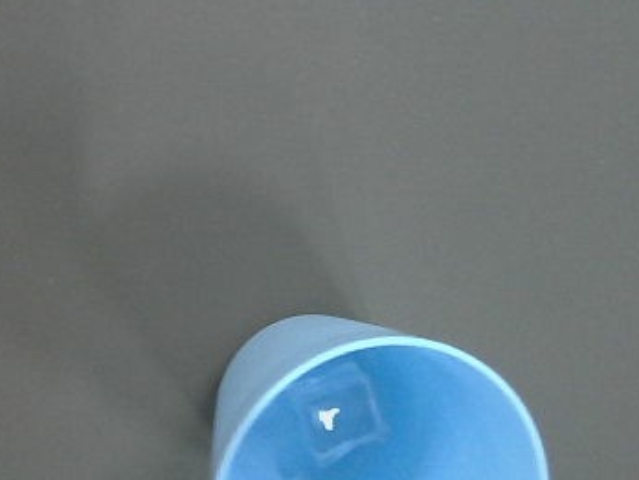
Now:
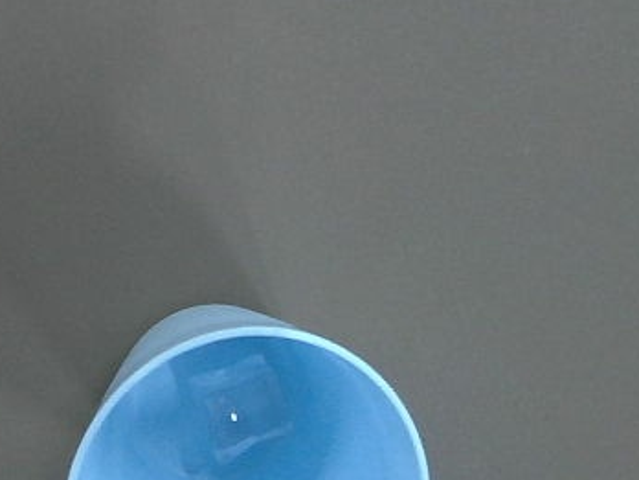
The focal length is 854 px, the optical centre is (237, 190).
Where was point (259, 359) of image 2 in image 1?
[354, 367]
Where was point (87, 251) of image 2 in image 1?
[189, 264]
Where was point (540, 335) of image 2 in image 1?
[615, 340]
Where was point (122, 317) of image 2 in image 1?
[222, 327]
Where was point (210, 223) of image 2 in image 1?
[304, 236]
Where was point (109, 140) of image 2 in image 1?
[209, 159]
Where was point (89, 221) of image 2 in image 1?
[191, 236]
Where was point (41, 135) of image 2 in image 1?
[146, 154]
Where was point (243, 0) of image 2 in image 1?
[334, 25]
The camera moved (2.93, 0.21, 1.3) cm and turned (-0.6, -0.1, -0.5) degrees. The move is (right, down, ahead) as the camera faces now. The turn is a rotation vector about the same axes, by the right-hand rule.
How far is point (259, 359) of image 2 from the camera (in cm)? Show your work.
Same point in image 1: (354, 367)
Lens distortion: small
Without the rotation = (354, 367) rotated by (0.6, 0.1, 0.5) degrees = (354, 359)
Shift in x = 354 − 259 = 95 px
Pixels from centre = 354 − 237 = 117 px
Depth = (focal length × move right − pixels from centre × move ahead) / shift = (854 × 2.93 − 117 × 1.3) / 95 = (2502.22 − 152.1) / 95 = 2350.12 / 95 = 24.7 cm
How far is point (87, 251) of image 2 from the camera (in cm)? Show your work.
Same point in image 1: (189, 264)
Lens distortion: small
Without the rotation = (189, 264) rotated by (0.6, 0.1, 0.5) degrees = (190, 255)
Shift in x = 190 − 87 = 103 px
Pixels from centre = 190 − 237 = -47 px
Depth = (focal length × move right − pixels from centre × move ahead) / shift = (854 × 2.93 − (-47) × 1.3) / 103 = (2502.22 − (-61.1)) / 103 = 2563.32 / 103 = 24.9 cm
